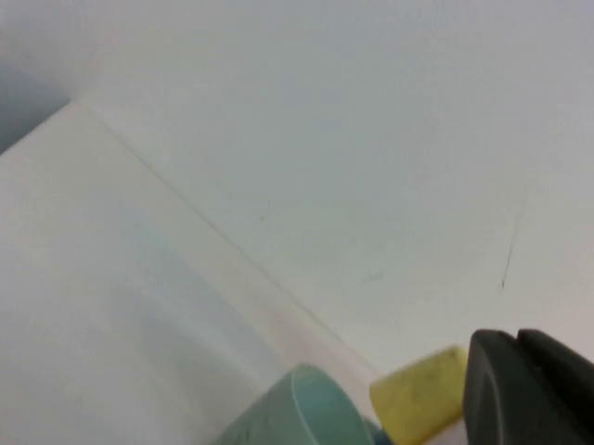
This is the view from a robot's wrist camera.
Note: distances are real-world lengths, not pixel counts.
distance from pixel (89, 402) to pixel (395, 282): 40 cm.
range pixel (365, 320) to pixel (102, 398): 40 cm.
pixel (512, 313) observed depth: 66 cm.
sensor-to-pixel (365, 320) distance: 68 cm.
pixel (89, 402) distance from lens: 33 cm.
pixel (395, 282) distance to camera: 65 cm.
